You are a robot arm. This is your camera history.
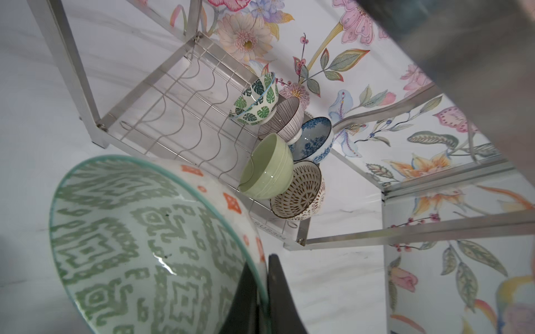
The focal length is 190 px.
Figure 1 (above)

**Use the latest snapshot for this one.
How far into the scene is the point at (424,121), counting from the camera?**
46.7 cm, roughly.

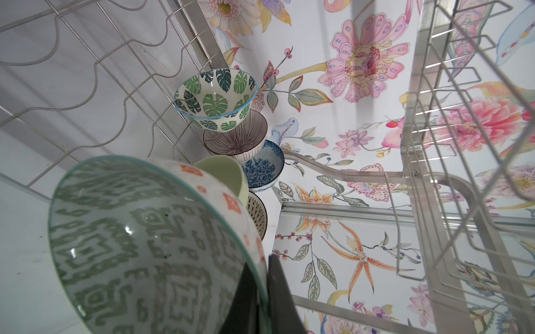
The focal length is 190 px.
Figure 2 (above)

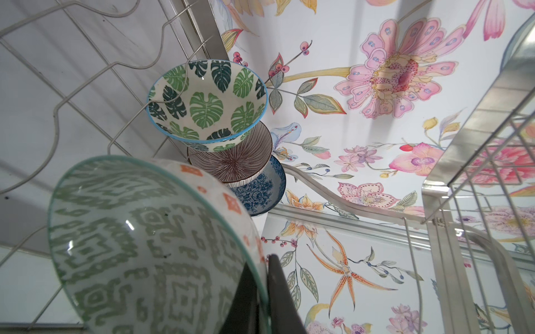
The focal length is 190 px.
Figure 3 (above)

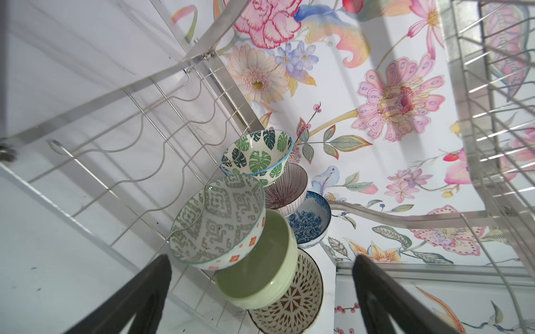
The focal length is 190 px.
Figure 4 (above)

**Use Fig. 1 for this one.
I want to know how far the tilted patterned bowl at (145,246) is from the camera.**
It's roughly 12.7 cm from the lens.

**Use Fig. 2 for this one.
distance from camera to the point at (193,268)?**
The depth is 12.8 cm.

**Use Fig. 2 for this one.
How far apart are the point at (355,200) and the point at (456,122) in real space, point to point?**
I get 34.4 cm.

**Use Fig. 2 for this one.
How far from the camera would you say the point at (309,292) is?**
I'd say 58.4 cm.

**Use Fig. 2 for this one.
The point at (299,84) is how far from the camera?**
It's 41.4 cm away.

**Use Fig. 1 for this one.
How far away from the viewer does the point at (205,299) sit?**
About 12.5 cm from the camera.

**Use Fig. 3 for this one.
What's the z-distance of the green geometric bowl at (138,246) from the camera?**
Depth: 12.3 cm.

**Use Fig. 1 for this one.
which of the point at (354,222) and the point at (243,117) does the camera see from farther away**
The point at (354,222) sits farther back.

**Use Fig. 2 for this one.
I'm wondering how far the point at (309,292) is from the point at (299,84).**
Around 57.9 cm.

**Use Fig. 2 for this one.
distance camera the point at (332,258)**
It's 61.7 cm away.

